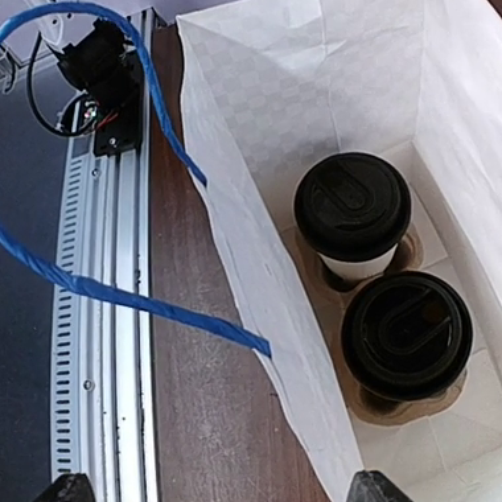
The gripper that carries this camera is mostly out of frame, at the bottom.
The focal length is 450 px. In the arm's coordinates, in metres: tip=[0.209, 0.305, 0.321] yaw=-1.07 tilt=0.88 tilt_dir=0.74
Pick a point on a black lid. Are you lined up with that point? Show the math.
Black lid: at (352, 198)
Spot straight below the gripper: (318, 463)
Offset right in the picture ≈ 0.051 m
Offset up in the picture ≈ 0.181 m
Picture right, in the arm's axes = (cos(yaw), sin(yaw)) = (cos(-1.07), sin(-1.07)) = (0.480, -0.877)
Picture up, in the arm's axes = (-sin(yaw), cos(yaw)) = (0.877, 0.480)
Move = offset right × picture right + offset up × picture up = 0.051 × (0.480, -0.877) + 0.181 × (0.877, 0.480) = (0.183, 0.042) m
Goal = tip + move = (0.209, 0.305) + (0.183, 0.042) = (0.392, 0.347) m
Length of the move = √(0.183² + 0.042²) = 0.188 m
Lined up (within 0.02 m)? 0.188 ≥ 0.02, so no
